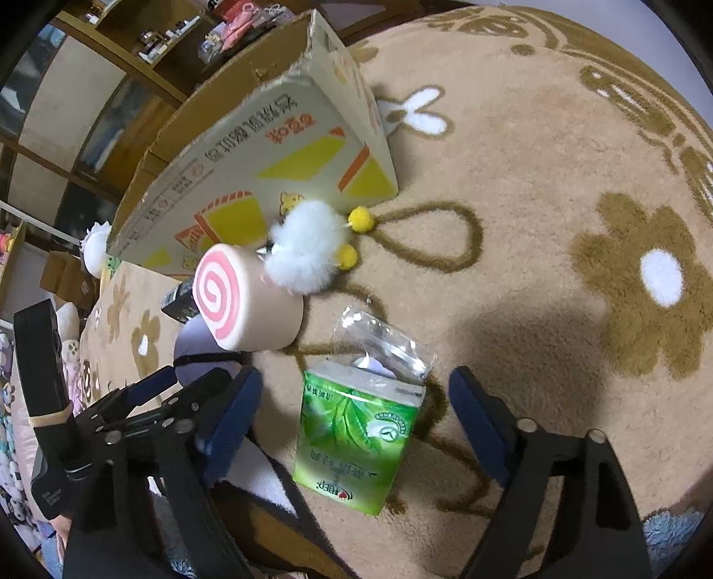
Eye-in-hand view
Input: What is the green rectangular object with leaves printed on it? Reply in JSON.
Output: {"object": "green packet"}
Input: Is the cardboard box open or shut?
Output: Open at the top
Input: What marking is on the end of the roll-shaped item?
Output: It has a pink and white spiral swirl.
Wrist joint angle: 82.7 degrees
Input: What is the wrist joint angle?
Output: The wrist joint angle is 82.7 degrees.
Input: Can you tell if the green tissue pack located at column 356, row 427 is more than 200 millimetres away from the camera? (Y/N)
Output: N
